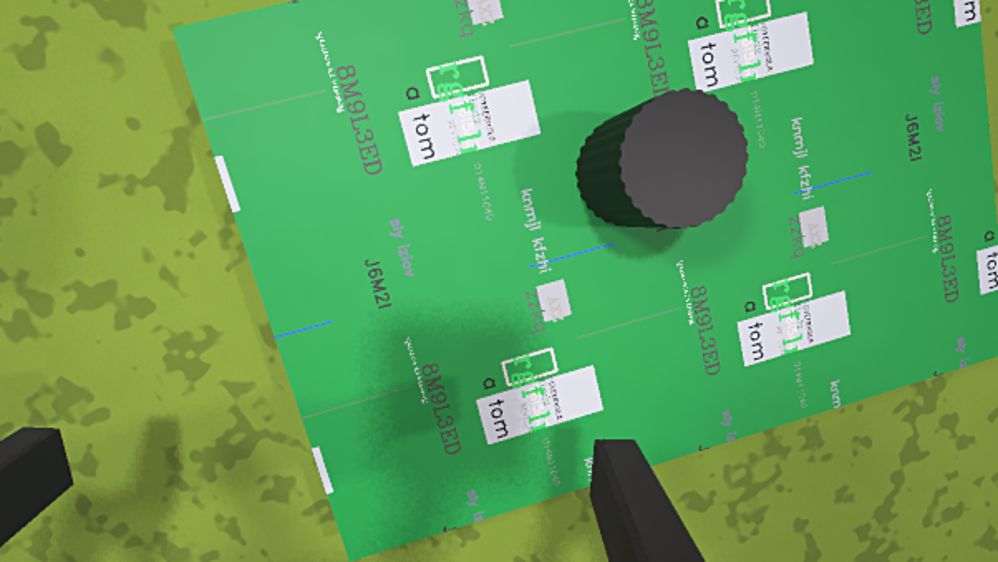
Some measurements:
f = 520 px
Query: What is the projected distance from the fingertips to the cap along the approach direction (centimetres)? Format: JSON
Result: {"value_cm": 3.1}
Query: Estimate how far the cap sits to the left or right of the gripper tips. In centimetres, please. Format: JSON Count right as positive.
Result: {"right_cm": 7.2}
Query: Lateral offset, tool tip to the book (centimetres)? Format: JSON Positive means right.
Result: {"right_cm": 5.6}
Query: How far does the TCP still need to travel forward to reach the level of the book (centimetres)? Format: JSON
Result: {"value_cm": 5.2}
